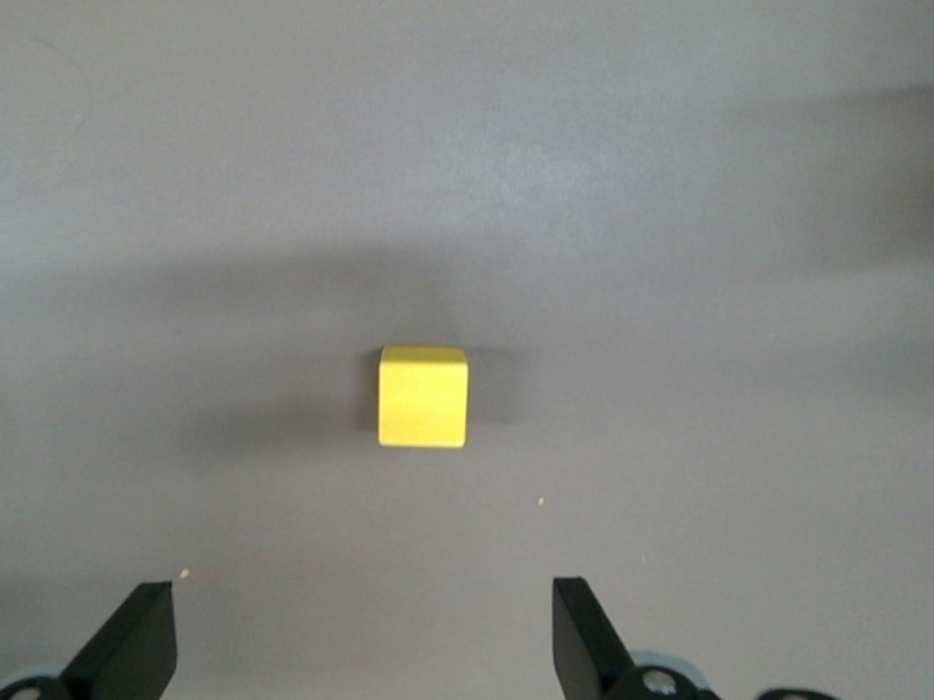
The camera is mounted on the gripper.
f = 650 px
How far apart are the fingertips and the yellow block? 20.8 cm
